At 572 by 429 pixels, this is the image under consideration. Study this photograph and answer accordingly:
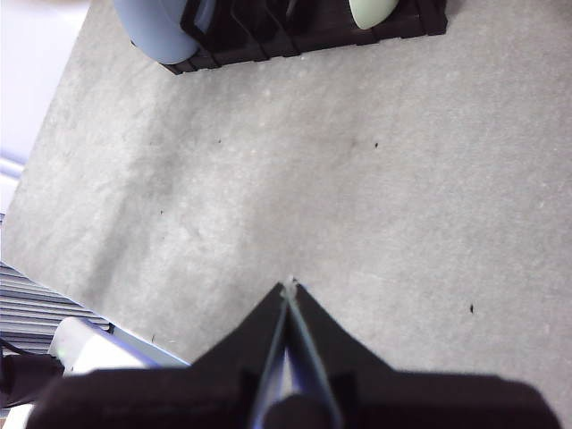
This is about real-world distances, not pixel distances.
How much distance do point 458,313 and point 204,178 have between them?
1.096ft

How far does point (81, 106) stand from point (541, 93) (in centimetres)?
75.8

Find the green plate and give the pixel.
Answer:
(376,10)

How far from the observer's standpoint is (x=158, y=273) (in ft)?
1.645

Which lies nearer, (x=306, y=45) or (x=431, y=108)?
(x=431, y=108)

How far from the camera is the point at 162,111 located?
609 mm

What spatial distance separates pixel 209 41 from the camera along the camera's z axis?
539 mm

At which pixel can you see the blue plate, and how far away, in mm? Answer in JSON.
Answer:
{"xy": [157, 27], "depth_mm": 472}

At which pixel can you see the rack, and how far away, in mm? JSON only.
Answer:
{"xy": [294, 31], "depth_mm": 465}

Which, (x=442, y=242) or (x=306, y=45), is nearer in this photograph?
(x=442, y=242)

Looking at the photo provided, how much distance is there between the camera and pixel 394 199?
35.4 centimetres

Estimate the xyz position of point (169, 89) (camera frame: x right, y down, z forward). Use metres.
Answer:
(-0.188, -0.188, 0.615)

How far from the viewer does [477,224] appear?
12.20 inches

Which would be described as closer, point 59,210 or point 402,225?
point 402,225

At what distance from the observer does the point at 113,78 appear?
72.9cm

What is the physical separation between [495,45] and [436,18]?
2.22 inches

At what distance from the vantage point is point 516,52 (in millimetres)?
331

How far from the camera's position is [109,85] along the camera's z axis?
0.733 meters

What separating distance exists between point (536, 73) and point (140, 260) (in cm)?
47.7

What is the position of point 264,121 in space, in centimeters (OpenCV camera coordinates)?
(-3.3, -10.8, 47.6)
